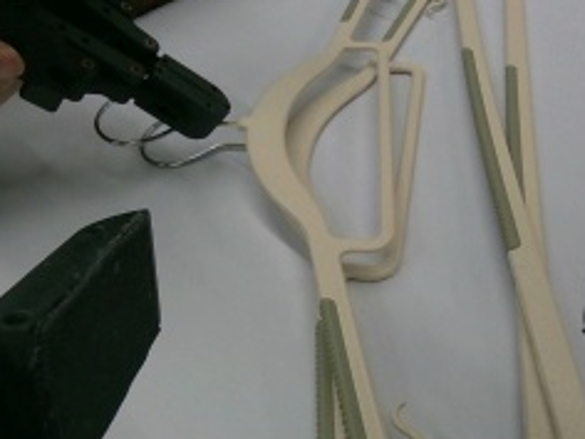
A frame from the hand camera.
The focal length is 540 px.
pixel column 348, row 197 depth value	25 cm
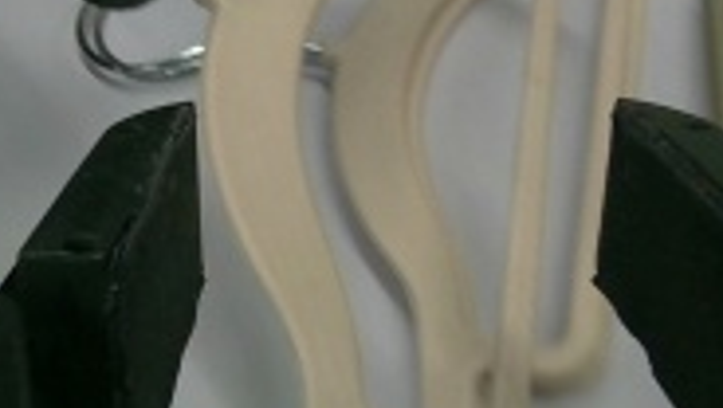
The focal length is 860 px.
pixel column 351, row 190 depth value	20 cm
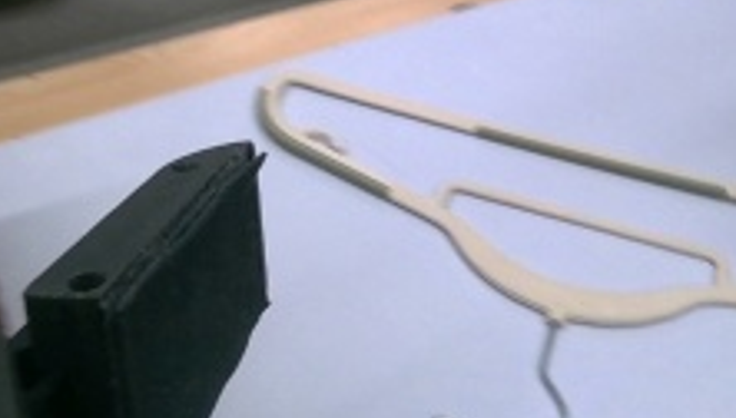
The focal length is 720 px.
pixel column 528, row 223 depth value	37 cm
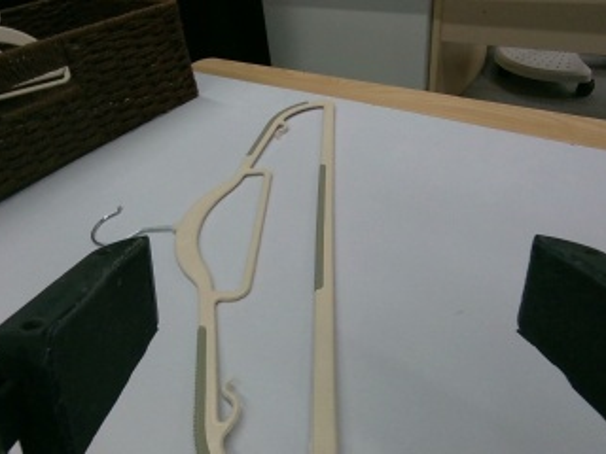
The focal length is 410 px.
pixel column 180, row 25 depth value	49 cm
